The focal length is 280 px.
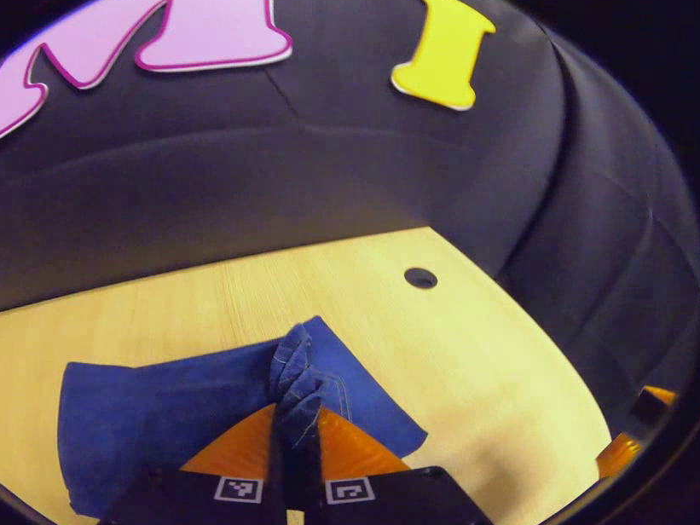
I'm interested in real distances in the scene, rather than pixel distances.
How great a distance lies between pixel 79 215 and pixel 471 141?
1.839ft

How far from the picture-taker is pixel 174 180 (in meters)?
0.232

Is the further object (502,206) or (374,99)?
(502,206)

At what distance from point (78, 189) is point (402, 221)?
0.470 m

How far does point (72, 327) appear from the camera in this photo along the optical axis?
220mm

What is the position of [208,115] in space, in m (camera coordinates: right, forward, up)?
(-0.125, 0.201, 0.166)

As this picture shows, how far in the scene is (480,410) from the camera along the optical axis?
240 mm

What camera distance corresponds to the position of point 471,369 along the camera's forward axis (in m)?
0.289

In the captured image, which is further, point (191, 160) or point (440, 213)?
point (440, 213)

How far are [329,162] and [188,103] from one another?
17.7 centimetres

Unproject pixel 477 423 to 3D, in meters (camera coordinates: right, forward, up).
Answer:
(0.152, 0.226, -0.189)

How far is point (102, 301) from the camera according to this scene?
0.880ft

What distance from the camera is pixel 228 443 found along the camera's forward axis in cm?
7.8

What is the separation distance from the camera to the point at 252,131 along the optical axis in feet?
0.778

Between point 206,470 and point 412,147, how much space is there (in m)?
0.409

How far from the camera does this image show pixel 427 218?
476 millimetres

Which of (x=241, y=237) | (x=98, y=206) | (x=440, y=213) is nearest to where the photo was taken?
(x=98, y=206)
